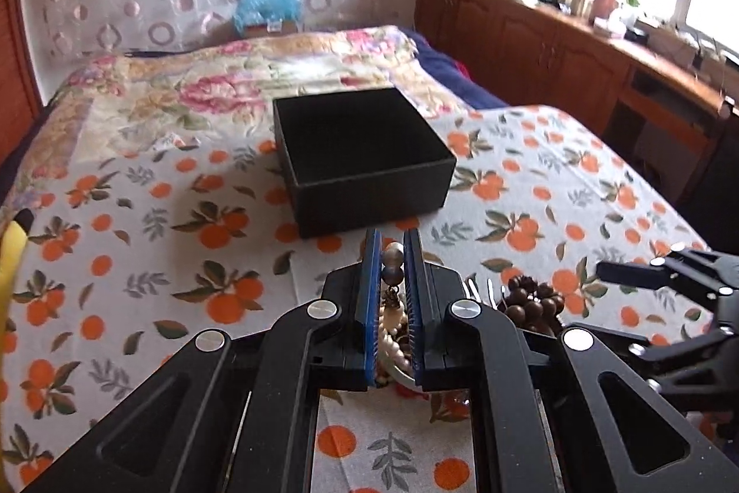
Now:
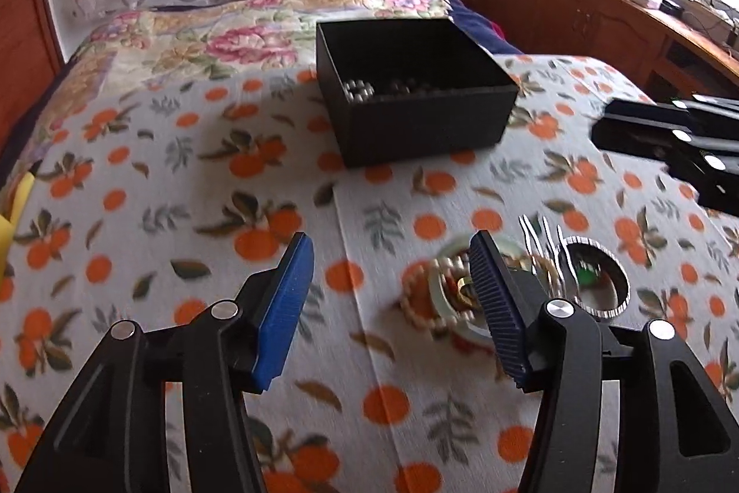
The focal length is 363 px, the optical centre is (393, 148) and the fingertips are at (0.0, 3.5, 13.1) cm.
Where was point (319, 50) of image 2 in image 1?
[275, 127]
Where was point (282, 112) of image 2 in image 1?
[244, 184]
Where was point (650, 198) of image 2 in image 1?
[592, 248]
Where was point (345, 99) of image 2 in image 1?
[294, 184]
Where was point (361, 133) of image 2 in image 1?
[311, 211]
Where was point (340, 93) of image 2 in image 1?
[290, 177]
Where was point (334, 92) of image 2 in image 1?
[287, 171]
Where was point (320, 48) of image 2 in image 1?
[276, 125]
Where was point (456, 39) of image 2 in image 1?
[402, 109]
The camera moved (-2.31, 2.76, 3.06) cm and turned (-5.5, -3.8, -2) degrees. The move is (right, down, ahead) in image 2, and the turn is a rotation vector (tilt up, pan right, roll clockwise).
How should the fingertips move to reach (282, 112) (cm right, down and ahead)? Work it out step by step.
Same point in image 1: (244, 184)
Lens distortion: too large to triangulate
Depth by eye ≈ 28.9 cm
Right of the camera ≈ -9.1 cm
Down from the camera ≈ -3.0 cm
Offset = (right, down, depth) − fingertips = (-9.1, -3.0, 28.9) − (0.0, 3.5, 13.1) = (-9.1, -6.5, 15.8) cm
Between the fingers? no
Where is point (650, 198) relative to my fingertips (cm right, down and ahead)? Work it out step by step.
Same point in image 1: (592, 248)
Lens distortion: too large to triangulate
Depth by eye ≈ 25.8 cm
Right of the camera ≈ 22.6 cm
Down from the camera ≈ 4.3 cm
Offset = (right, down, depth) − fingertips = (22.6, 4.3, 25.8) − (0.0, 3.5, 13.1) = (22.6, 0.8, 12.7) cm
Between the fingers? no
